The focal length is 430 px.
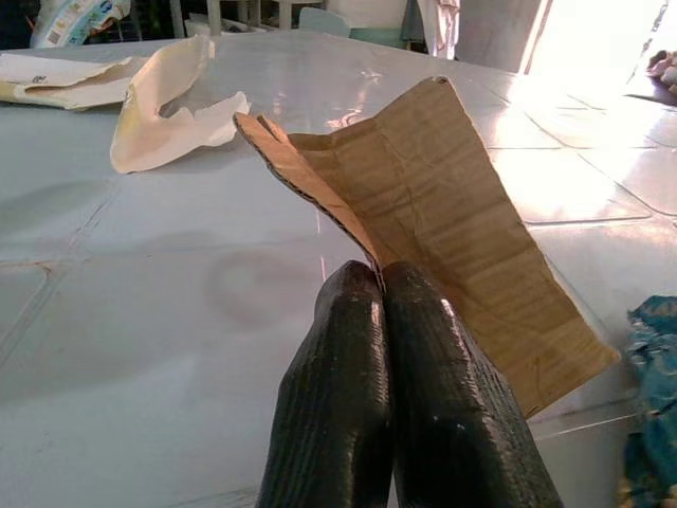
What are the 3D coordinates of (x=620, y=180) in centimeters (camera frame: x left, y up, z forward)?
(-20.8, 5.1, 30.8)

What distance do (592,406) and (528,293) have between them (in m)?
0.041

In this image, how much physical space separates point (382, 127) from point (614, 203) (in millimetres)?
206

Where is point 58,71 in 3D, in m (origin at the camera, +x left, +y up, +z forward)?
(0.237, 0.154, 0.367)

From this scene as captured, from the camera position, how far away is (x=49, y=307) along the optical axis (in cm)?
15.1

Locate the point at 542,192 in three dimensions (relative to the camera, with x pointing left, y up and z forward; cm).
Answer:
(-13.6, 3.8, 27.8)

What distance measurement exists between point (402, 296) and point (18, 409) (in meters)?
0.113

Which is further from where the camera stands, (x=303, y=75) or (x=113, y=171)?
(x=303, y=75)

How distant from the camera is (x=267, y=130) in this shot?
13.3 centimetres

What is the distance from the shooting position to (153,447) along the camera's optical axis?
11.1cm

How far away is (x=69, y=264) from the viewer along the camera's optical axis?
172mm

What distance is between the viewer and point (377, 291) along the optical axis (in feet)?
0.258

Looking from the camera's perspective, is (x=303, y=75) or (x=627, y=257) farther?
(x=303, y=75)

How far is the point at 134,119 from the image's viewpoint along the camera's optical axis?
0.239 meters

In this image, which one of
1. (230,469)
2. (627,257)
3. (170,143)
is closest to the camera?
(230,469)

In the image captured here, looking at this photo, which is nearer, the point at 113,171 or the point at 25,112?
the point at 113,171

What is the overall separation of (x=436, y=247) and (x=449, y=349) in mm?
75

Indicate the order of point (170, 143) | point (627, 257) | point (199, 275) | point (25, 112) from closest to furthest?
point (199, 275), point (627, 257), point (170, 143), point (25, 112)

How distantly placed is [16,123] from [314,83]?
0.897ft

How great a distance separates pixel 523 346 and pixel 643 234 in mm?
171

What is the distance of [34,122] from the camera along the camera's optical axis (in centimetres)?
28.9

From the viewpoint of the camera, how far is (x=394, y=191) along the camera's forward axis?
142 mm

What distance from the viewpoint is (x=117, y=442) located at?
111 millimetres
